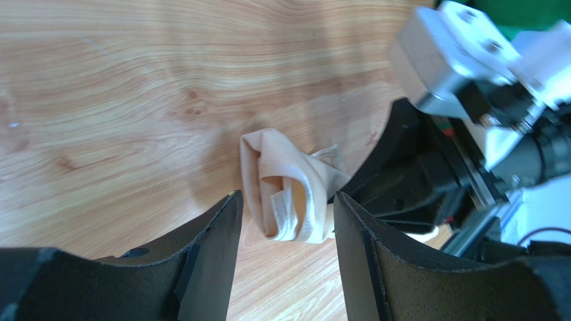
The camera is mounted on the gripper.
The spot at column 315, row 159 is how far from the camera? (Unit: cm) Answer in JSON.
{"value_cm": 23.2}
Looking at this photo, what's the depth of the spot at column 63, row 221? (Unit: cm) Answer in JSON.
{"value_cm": 14.6}
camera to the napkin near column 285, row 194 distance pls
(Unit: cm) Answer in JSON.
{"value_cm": 18.4}
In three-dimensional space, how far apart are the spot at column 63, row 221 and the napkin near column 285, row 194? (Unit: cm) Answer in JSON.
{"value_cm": 12.0}
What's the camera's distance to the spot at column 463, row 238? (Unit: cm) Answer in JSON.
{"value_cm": 48.6}
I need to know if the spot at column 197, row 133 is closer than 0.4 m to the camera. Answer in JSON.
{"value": true}
